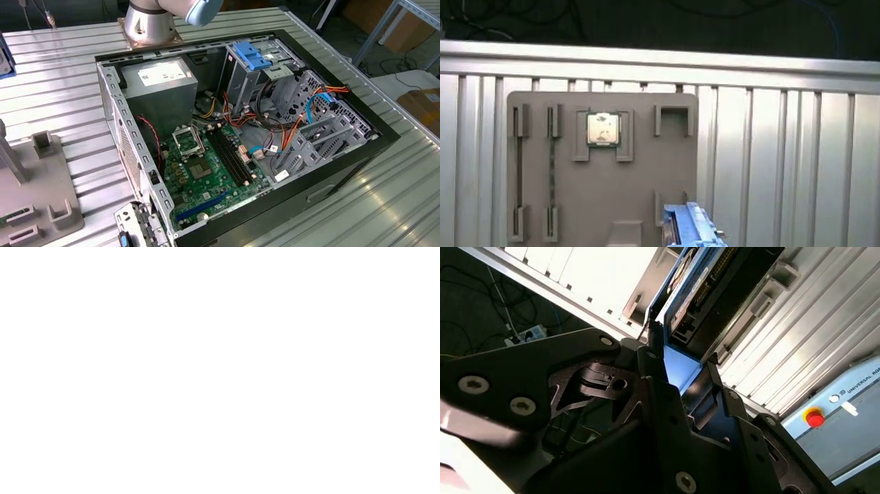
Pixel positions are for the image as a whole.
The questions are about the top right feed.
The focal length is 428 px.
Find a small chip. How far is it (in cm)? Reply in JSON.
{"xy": [603, 129], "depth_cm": 45.7}
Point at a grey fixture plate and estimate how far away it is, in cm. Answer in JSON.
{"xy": [600, 200], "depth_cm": 47.1}
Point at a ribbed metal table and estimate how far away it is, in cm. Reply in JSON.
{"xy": [842, 211], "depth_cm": 49.6}
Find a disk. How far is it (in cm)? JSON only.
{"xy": [697, 244], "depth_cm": 16.5}
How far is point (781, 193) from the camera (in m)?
0.491
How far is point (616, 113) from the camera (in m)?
0.458
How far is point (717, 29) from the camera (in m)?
1.313
